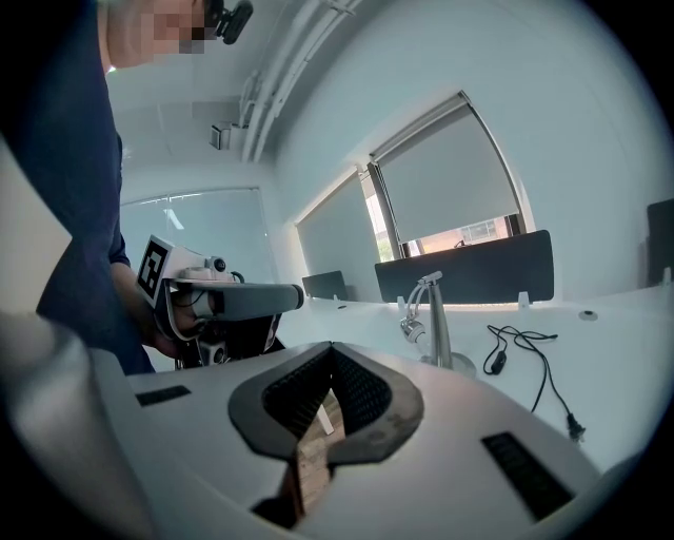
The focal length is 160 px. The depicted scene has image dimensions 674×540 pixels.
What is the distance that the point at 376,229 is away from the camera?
113.6 centimetres

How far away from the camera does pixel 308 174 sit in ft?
4.567

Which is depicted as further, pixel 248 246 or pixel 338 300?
pixel 248 246

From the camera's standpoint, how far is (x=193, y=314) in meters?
0.118

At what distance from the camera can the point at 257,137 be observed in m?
1.558

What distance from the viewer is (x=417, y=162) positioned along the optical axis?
790 mm

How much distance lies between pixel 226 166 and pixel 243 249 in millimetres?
1200

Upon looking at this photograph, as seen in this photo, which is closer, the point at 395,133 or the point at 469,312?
the point at 469,312

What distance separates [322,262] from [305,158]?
1084 millimetres

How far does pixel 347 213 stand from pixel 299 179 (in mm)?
717

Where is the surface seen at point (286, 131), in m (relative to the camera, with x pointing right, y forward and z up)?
(-0.620, 1.571, 1.707)

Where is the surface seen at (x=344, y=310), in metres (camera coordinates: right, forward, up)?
(0.054, 1.031, -0.278)

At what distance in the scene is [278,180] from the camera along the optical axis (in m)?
1.982

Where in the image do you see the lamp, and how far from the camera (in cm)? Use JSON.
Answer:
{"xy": [439, 325], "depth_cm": 27.5}

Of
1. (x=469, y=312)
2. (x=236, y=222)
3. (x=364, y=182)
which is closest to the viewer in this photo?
(x=469, y=312)

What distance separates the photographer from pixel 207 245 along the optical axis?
1562 millimetres

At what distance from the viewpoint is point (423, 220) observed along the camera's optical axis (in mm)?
862

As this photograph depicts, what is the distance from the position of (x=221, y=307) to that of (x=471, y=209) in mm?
997
